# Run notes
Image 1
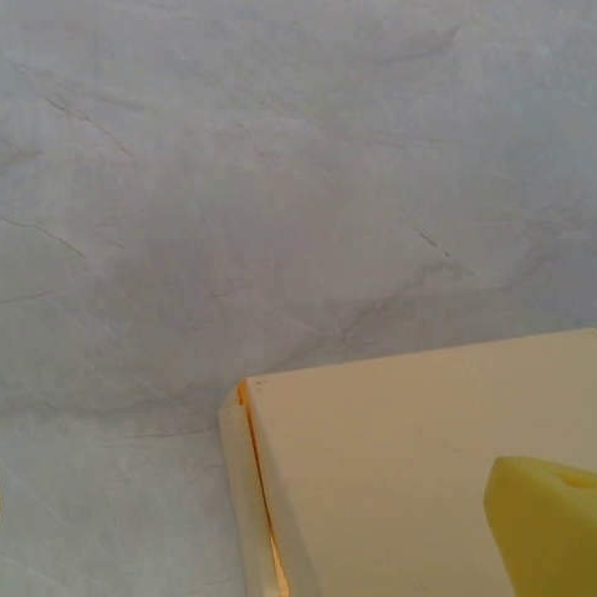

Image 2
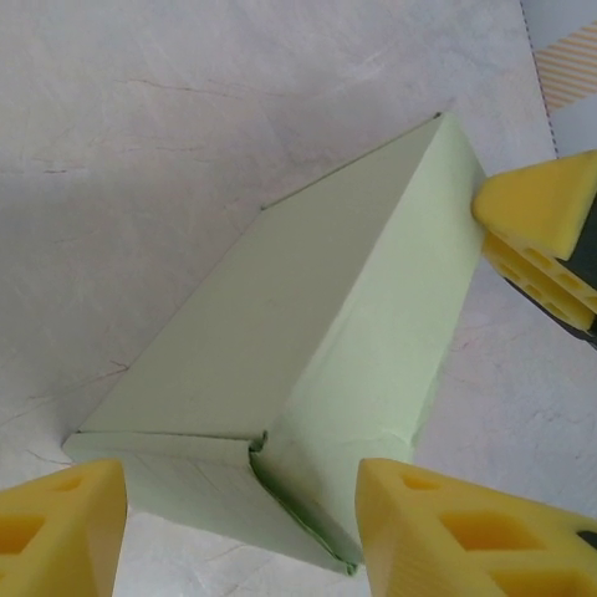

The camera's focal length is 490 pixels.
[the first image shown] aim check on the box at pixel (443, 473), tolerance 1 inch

no

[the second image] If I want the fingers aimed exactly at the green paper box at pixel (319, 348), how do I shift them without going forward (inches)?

right 0.7 inches and up 0.6 inches

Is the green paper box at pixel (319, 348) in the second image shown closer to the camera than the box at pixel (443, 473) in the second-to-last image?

yes

